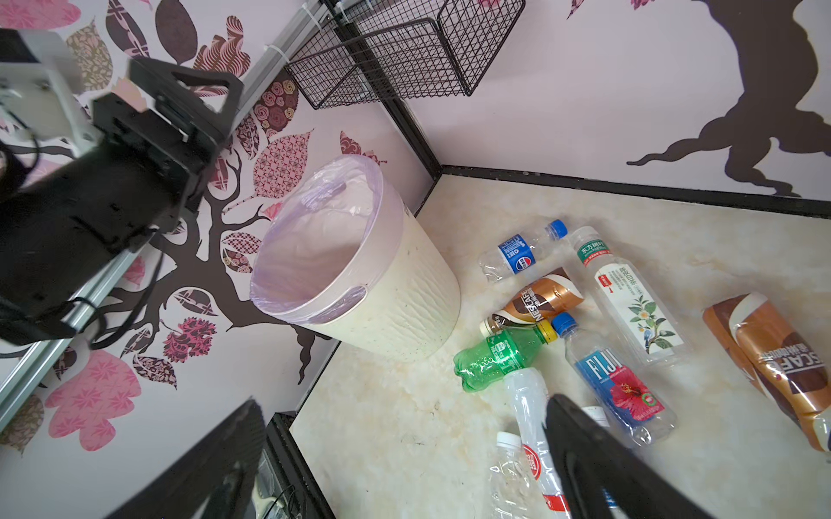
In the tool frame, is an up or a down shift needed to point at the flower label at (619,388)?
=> down
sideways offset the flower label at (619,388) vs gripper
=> right 10.3 inches
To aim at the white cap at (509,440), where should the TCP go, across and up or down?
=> right 5.9 inches, down 12.4 inches
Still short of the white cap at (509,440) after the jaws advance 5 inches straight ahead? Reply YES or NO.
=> YES
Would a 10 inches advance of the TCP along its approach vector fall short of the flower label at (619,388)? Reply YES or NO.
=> NO
